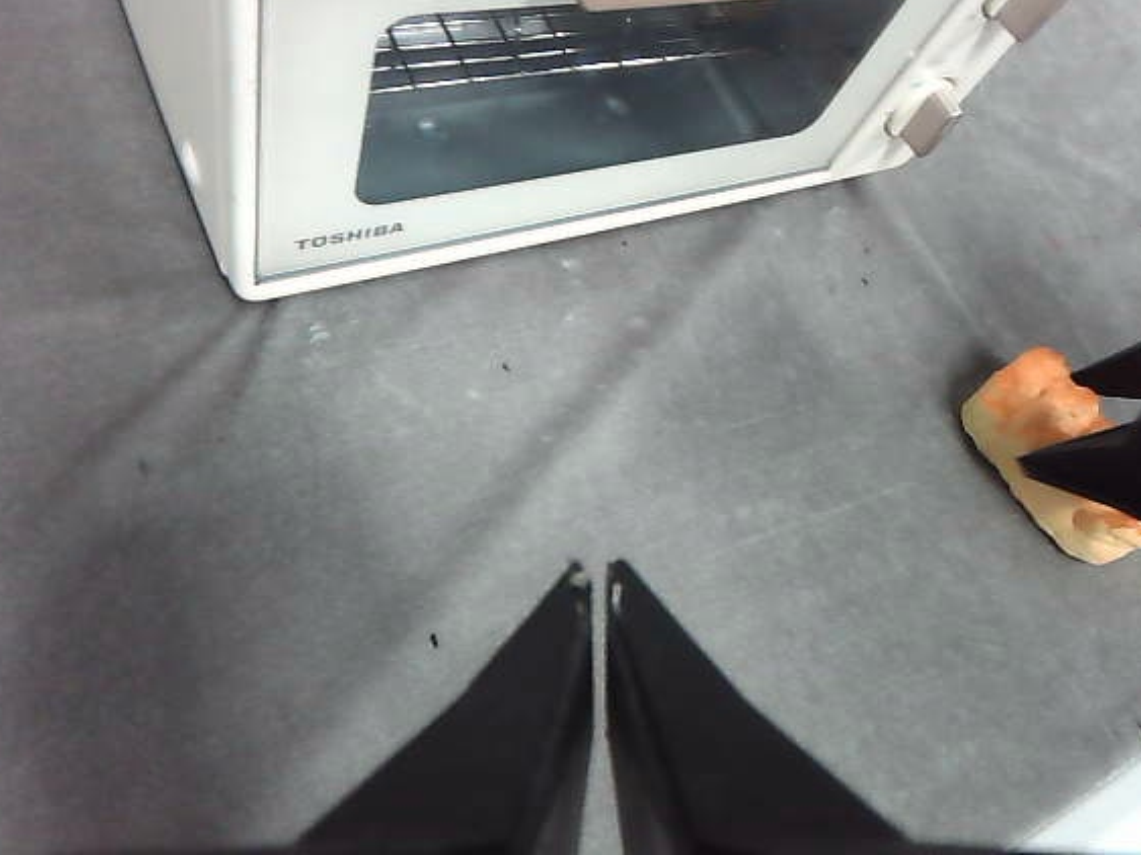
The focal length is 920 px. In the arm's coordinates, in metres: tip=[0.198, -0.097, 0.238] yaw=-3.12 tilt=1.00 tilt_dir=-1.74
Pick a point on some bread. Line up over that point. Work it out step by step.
Bread: pixel (1028, 408)
Where the gripper would land: (424, 818)
Gap right in the picture ~ 0.256 m
Gap up in the picture ~ 0.178 m
Picture right, in the arm's axes = (cos(yaw), sin(yaw)) = (cos(-3.12), sin(-3.12)) = (-1.000, -0.022)
Picture up, in the arm's axes = (-sin(yaw), cos(yaw)) = (0.022, -1.000)
Move = gap right * picture right + gap up * picture up = 0.256 * (-1.000, -0.022) + 0.178 * (0.022, -1.000) = (-0.252, -0.184) m
Target = tip + move = (0.198, -0.097) + (-0.252, -0.184) = (-0.054, -0.281) m
Distance to move = sqrt((-0.252)**2 + (-0.184)**2) = 0.312 m
Lined up already (within 0.02 m)? 0.312 >= 0.02, so no
